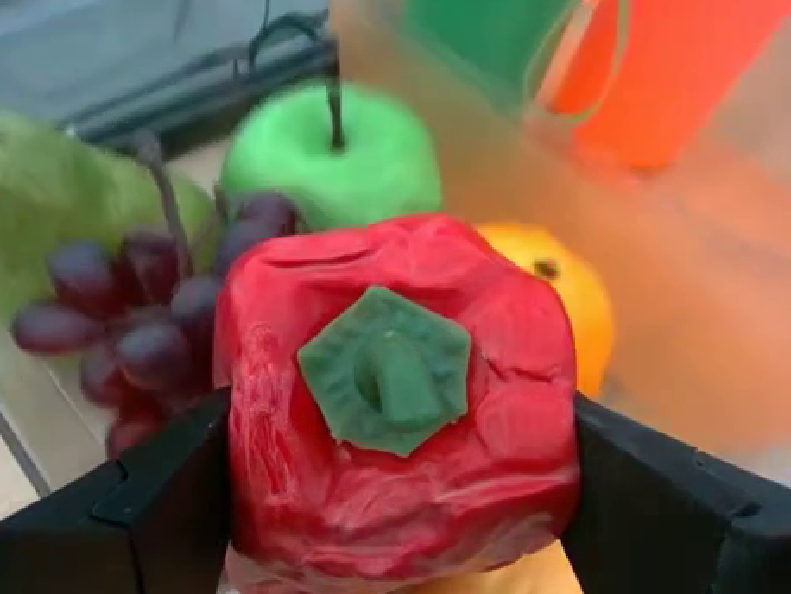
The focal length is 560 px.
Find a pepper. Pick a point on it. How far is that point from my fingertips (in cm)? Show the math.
Where the fingertips would meet: at (382, 403), depth ≈ 11.0 cm
Pepper: at (398, 358), depth ≈ 8.0 cm
Forward = object depth − fingertip depth = 8.0 − 11.0 = -3.0 cm
Right of the fingertips ≈ -0.1 cm
Down from the fingertips ≈ -1.2 cm
Distance = √(forward² + right² + down²) = √((-3.0)² + (-0.1)² + (-1.2)²) = 3.2 cm
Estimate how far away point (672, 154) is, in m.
0.289
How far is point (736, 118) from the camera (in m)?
0.313
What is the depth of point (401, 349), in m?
0.081
